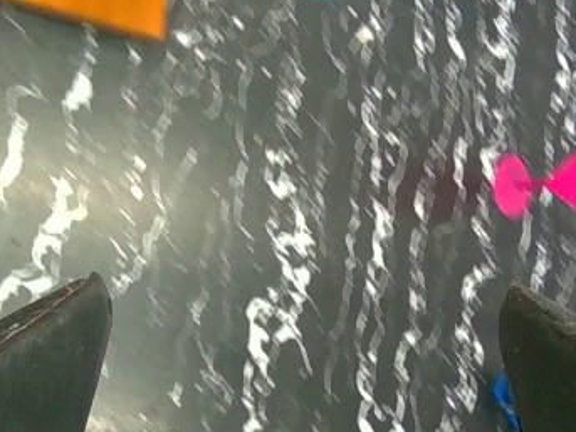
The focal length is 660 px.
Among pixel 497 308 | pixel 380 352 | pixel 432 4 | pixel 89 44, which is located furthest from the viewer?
pixel 497 308

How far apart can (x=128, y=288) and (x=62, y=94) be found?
0.149m

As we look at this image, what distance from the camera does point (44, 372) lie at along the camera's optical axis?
116 mm

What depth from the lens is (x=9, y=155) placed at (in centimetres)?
45.3

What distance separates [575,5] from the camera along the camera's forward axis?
34.91 inches

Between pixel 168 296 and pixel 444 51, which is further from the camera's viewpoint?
pixel 444 51

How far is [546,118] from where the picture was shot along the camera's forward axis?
841 mm

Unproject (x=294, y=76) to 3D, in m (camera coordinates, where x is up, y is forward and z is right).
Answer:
(0.126, 0.597, 0.006)

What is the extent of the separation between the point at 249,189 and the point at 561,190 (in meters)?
0.368

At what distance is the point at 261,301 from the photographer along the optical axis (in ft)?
1.882

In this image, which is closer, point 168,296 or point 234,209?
point 168,296

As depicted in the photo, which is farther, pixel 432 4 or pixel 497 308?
pixel 497 308

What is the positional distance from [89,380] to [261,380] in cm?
44.6

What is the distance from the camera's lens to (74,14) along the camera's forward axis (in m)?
0.461

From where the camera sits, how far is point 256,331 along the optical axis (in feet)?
1.873

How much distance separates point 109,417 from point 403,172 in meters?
0.370

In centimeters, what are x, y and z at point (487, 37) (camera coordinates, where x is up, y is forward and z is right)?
(21.1, 76.8, 23.7)

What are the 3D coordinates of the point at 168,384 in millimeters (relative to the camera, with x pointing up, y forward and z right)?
(-132, 522, -94)

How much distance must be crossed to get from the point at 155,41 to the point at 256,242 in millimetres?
185

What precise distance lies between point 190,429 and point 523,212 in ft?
1.620

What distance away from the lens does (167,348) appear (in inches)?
20.52

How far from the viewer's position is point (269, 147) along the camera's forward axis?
1.906 feet

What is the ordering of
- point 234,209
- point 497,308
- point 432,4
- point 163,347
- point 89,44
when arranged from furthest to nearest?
1. point 497,308
2. point 432,4
3. point 234,209
4. point 163,347
5. point 89,44
